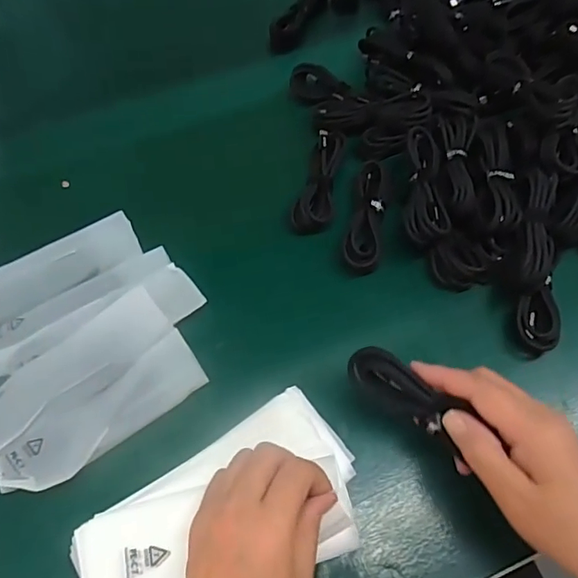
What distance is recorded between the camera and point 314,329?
1.547 ft

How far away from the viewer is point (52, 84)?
651 mm

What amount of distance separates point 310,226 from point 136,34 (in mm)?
389

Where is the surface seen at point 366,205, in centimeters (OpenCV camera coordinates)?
(6.7, -7.3, 43.7)

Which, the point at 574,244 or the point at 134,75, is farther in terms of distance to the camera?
the point at 134,75

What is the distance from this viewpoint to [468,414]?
0.977ft

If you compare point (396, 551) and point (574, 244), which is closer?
point (396, 551)

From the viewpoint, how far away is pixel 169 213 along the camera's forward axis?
470mm

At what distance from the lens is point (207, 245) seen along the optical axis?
18.73 inches

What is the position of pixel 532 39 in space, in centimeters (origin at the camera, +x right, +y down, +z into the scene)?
(24.6, -25.2, 50.7)

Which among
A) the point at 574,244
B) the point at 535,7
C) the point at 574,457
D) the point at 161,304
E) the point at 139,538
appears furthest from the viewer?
the point at 535,7

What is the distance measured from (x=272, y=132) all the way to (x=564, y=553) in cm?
40.1

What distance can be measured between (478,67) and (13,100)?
54.9 centimetres

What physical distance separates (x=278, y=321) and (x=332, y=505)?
196 millimetres

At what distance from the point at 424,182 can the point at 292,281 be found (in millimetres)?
148

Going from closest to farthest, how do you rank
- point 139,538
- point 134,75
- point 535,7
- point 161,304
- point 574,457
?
point 574,457
point 139,538
point 161,304
point 535,7
point 134,75

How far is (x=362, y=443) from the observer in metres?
0.361

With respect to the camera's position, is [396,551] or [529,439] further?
[396,551]

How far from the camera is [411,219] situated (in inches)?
16.18

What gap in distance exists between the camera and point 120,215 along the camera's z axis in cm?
43.7

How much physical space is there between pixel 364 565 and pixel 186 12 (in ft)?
2.025

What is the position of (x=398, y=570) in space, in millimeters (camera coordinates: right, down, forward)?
(70, 180, 321)

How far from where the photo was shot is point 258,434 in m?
0.367
